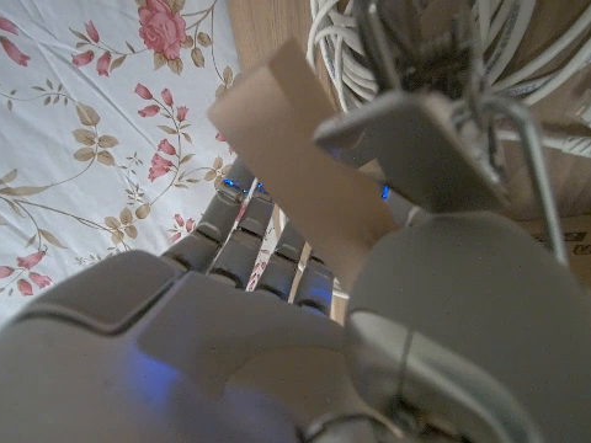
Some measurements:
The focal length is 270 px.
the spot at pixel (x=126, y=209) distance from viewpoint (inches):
14.0
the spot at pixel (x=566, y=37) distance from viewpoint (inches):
5.8
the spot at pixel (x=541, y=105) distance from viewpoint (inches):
6.6
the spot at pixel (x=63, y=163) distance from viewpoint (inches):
11.6
